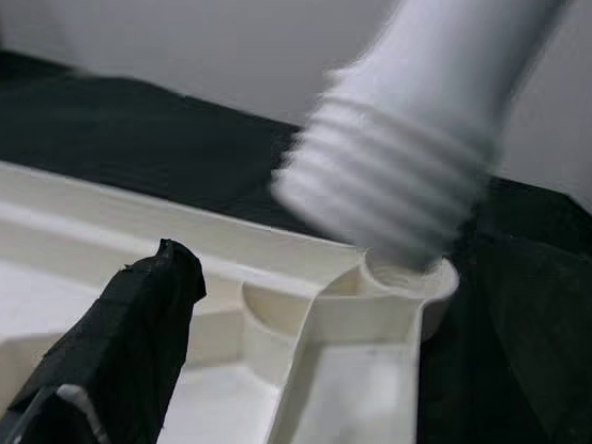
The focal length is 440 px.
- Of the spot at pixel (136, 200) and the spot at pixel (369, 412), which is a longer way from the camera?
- the spot at pixel (136, 200)
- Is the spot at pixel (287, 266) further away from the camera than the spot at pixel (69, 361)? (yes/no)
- yes
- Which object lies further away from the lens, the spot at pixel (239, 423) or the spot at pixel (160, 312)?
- the spot at pixel (239, 423)
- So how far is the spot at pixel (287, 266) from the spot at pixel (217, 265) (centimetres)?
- 4.3 cm
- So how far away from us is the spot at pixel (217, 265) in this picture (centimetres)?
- 26.7 cm
